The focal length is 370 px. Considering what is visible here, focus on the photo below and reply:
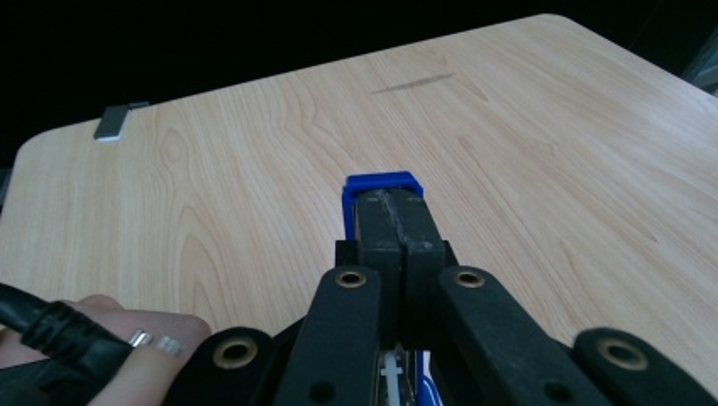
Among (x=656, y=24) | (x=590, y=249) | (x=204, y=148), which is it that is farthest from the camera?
(x=656, y=24)

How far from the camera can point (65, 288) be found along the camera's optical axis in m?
0.23

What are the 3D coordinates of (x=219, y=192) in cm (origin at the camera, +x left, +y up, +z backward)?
(10.4, 0.8, -27.6)

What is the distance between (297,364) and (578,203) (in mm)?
267

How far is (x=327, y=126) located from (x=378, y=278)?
0.27 m

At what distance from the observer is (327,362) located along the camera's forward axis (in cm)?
5.2

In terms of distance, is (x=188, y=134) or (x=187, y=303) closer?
(x=187, y=303)

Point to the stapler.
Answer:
[381, 185]

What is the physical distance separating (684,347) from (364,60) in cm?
34.6

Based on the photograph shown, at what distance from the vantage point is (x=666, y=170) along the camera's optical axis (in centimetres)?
28.0

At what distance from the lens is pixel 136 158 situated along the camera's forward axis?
0.990ft

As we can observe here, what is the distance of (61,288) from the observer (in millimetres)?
227

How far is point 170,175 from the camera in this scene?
11.36 inches

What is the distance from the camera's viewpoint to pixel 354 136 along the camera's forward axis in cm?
31.4

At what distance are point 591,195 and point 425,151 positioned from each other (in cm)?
12.5

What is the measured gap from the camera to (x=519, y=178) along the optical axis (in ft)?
0.91

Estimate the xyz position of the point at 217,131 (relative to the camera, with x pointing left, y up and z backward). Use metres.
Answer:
(0.123, 0.063, -0.322)

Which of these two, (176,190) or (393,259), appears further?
(176,190)
